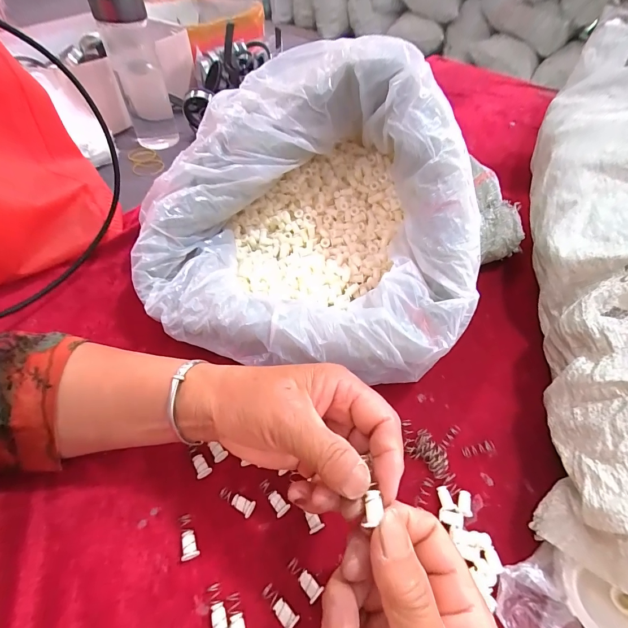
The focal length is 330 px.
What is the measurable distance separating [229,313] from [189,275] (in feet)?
0.207

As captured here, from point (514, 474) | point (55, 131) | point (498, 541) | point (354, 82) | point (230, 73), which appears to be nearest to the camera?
point (498, 541)

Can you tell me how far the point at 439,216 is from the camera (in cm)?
28.0

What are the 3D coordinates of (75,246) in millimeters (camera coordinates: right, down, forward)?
(-276, -78, 384)

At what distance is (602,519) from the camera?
0.650 ft

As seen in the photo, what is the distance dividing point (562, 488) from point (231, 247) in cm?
35.8

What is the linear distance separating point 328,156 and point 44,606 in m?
0.475

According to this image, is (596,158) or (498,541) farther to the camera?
(596,158)

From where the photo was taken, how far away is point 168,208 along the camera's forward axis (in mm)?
309

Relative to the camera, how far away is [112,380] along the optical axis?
0.687 feet

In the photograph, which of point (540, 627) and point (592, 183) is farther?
point (592, 183)

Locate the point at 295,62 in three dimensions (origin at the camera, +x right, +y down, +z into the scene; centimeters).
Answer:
(-2.1, -28.6, 37.7)

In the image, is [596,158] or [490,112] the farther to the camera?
[490,112]

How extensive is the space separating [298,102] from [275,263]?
16.9 cm

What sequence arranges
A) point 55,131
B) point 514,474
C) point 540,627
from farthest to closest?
1. point 55,131
2. point 514,474
3. point 540,627

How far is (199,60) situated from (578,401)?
0.846m

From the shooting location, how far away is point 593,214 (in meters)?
0.349

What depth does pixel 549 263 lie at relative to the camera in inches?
13.38

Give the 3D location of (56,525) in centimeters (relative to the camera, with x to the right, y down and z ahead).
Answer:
(-18.2, 14.9, 23.4)

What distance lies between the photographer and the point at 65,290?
357 millimetres

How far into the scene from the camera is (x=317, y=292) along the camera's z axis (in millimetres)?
359

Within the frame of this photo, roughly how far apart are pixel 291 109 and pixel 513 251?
0.991ft

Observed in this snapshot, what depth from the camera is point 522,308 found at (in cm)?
38.7
